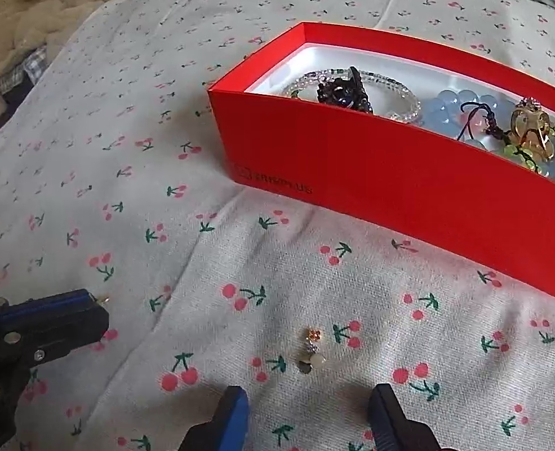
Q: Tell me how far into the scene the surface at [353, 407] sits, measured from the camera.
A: about 104 millimetres
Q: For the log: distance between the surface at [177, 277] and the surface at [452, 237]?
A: about 118 millimetres
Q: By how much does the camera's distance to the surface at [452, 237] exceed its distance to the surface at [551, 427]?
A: about 49 millimetres
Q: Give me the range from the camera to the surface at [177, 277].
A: about 147 millimetres
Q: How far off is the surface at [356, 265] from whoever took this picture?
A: about 137 millimetres
